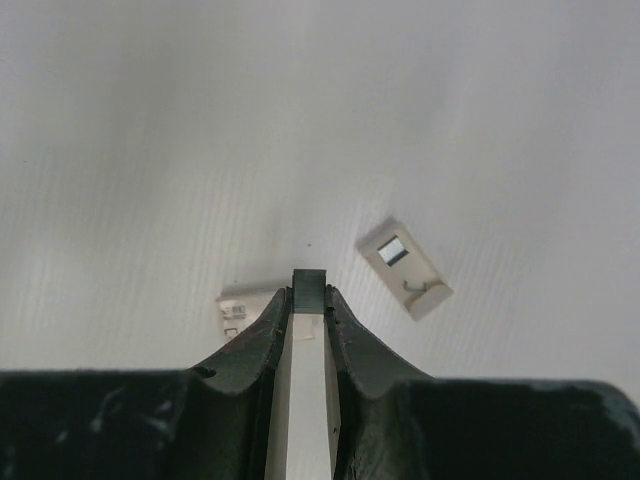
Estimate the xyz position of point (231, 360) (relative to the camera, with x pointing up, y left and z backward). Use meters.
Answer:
(-0.024, 0.018, -0.081)

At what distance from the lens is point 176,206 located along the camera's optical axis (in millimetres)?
224

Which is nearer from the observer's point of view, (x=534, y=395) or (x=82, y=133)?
(x=534, y=395)

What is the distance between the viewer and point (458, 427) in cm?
3.1

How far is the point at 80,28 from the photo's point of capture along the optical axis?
20.5 centimetres

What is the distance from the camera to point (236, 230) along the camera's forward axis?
0.753 feet

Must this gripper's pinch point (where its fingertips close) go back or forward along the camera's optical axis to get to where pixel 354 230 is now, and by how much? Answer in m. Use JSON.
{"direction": "forward", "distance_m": 0.086}

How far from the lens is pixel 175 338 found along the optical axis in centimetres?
23.7

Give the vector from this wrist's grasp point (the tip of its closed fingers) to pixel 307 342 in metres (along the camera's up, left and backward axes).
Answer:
(-0.042, 0.004, -0.095)

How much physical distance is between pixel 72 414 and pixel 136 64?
0.739 ft

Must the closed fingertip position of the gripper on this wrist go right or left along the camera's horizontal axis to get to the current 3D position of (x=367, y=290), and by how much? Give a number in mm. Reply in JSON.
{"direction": "right", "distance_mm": 33}

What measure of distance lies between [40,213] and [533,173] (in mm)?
291

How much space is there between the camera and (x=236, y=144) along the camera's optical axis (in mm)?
221

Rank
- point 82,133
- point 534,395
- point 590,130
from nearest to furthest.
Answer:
1. point 534,395
2. point 82,133
3. point 590,130

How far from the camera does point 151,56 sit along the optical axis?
21.0cm

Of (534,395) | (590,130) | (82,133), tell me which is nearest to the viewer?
(534,395)

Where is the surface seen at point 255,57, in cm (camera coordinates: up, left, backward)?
(10.2, 3.5, -21.5)

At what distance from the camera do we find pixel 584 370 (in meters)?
0.264

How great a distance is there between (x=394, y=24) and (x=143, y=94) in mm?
144

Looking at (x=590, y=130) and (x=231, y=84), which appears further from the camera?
(x=590, y=130)

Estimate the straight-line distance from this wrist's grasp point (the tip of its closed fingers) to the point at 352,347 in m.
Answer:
0.061

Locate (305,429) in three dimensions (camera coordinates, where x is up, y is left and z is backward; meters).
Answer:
(-0.121, 0.009, -0.254)

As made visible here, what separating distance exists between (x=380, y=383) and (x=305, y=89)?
7.44 inches

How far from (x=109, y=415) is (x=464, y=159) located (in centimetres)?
23.6

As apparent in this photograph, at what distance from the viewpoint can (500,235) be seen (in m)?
0.243

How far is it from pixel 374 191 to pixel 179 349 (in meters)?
0.152

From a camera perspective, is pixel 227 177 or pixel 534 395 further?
pixel 227 177
